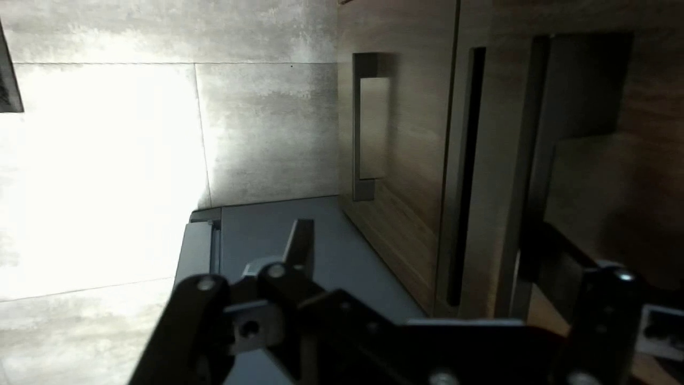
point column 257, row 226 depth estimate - 0.762 m
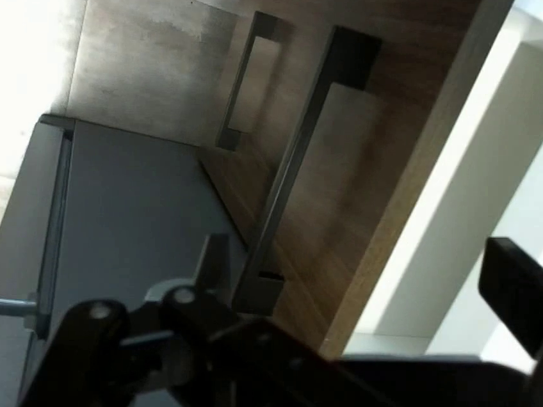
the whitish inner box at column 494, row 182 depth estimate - 0.405 m
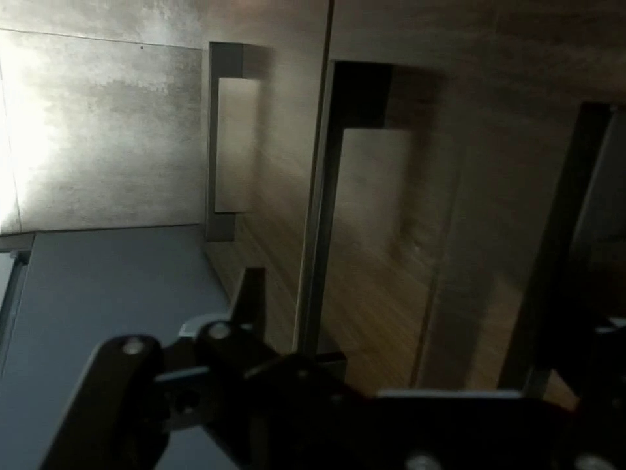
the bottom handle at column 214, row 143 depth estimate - 0.519 m
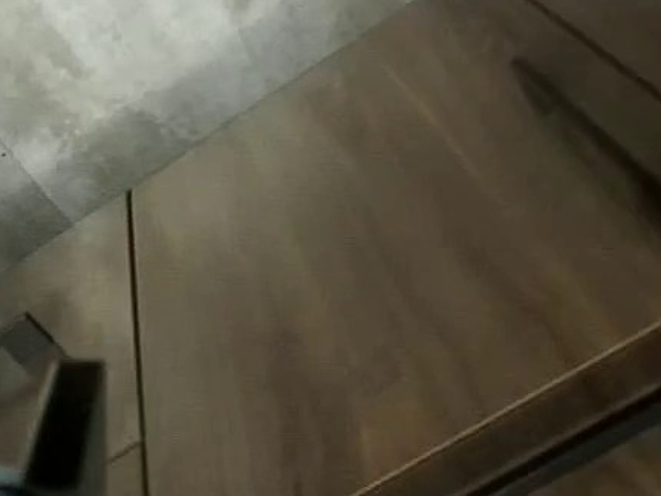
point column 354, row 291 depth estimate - 0.726 m
